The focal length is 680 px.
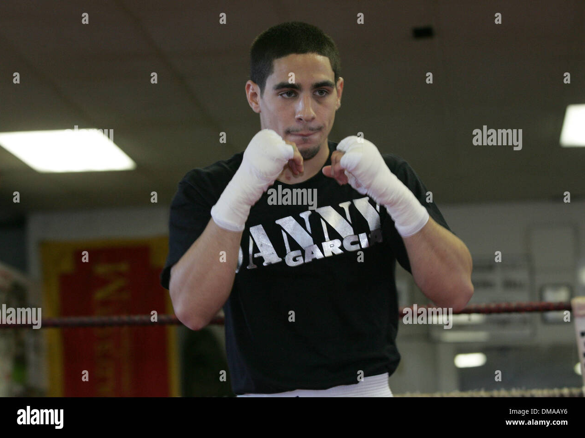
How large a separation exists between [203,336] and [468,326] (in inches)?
82.3

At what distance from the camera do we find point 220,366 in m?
5.07

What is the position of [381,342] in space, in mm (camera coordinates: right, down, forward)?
(162, 225, 1231)

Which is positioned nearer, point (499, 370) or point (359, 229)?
point (359, 229)

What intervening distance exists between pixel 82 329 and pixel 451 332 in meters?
2.93

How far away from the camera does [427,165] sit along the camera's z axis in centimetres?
493

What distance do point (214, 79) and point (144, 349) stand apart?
2601 millimetres

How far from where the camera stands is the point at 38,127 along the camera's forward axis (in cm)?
403

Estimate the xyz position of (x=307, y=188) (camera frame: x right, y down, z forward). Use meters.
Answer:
(0.03, -0.06, 1.32)

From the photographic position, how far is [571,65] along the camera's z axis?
11.2ft

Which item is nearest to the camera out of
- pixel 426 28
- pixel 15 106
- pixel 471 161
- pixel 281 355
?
pixel 281 355

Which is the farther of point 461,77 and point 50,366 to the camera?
point 50,366

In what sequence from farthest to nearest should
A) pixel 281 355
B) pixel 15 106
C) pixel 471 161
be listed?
pixel 471 161
pixel 15 106
pixel 281 355

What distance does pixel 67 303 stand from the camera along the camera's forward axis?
17.9ft

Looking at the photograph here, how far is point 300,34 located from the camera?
1.36 m

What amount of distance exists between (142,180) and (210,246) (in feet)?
13.3

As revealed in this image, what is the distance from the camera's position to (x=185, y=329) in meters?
5.42

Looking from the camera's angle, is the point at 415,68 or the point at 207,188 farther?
the point at 415,68

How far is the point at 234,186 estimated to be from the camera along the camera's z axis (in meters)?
1.22

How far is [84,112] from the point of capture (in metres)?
3.85

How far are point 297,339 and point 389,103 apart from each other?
2838mm

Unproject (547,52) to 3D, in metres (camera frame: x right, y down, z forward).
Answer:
(1.24, -0.81, 3.31)

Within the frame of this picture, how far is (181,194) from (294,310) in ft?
1.06
